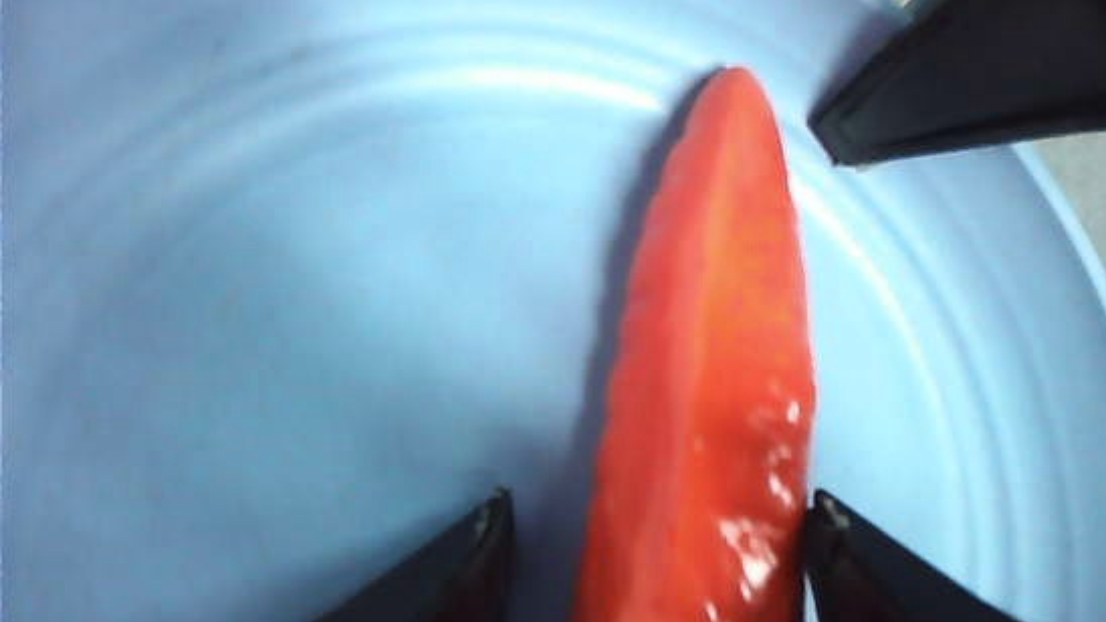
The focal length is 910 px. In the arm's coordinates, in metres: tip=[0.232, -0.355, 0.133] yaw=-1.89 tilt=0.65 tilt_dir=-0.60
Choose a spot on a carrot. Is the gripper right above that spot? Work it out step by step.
Carrot: at (697, 517)
Going straight down, the gripper lands at: (668, 559)
Gap right in the image ≈ 0.003 m
Gap up in the image ≈ 0.005 m
Image right, in the arm's axes = (cos(yaw), sin(yaw)) = (cos(-1.89), sin(-1.89)) = (-0.314, -0.949)
Image up, in the arm's axes = (-sin(yaw), cos(yaw)) = (0.949, -0.314)
Move = gap right × image right + gap up × image up = 0.003 × (-0.314, -0.949) + 0.005 × (0.949, -0.314) = (0.004, -0.004) m
New position = tip + move = (0.232, -0.355) + (0.004, -0.004) = (0.236, -0.359) m
Length of the move = √(0.004² + (-0.004)²) = 0.006 m
Lined up (within 0.02 m)? 0.006 < 0.02, so yes
